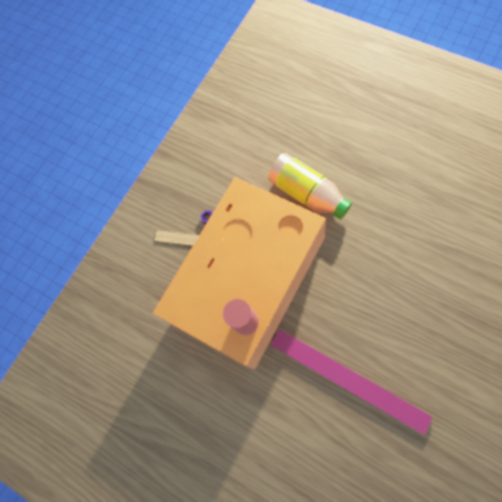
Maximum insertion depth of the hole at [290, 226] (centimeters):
0.7 centimeters
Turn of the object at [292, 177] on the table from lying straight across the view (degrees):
38 deg
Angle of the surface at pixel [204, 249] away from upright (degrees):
90 deg
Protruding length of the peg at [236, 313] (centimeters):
6.8 centimeters
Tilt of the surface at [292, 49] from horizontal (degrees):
0 deg
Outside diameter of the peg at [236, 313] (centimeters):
3.2 centimeters
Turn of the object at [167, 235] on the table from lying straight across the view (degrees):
10 deg
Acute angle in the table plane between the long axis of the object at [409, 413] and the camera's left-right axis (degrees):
31 deg
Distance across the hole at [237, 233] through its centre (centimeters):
4.2 centimeters
